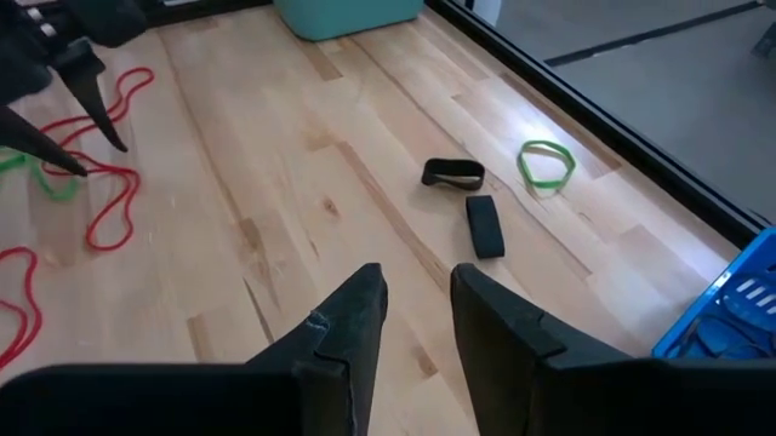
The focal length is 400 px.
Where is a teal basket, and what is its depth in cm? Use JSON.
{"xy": [319, 18], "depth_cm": 46.0}
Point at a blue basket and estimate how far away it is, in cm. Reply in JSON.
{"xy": [725, 326], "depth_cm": 27.4}
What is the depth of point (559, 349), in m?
0.06
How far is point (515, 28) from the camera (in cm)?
227.8
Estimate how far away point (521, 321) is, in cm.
7.2
